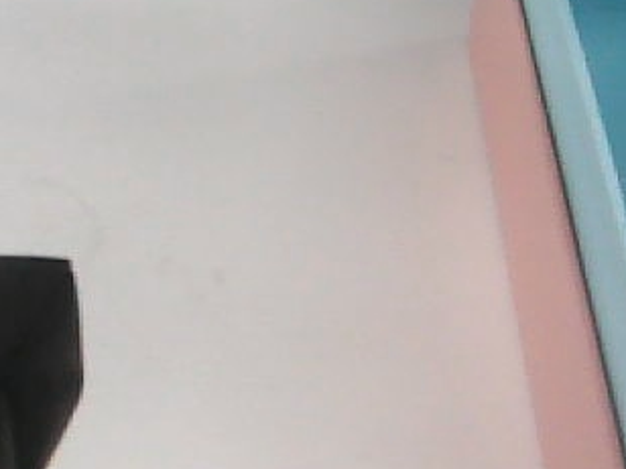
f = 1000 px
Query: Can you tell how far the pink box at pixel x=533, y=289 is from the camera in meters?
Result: 0.337
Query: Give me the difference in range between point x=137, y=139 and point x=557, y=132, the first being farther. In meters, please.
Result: 0.091
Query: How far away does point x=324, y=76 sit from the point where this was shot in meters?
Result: 0.417
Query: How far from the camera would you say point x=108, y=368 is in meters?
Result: 0.350
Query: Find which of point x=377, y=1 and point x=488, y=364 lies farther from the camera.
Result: point x=377, y=1
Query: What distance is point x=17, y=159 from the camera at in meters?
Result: 0.384
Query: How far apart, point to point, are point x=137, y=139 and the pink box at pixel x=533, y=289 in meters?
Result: 0.162
